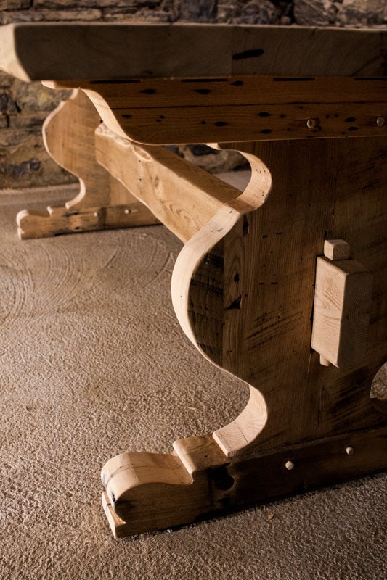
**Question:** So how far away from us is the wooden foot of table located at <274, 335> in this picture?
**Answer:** 4.9 ft

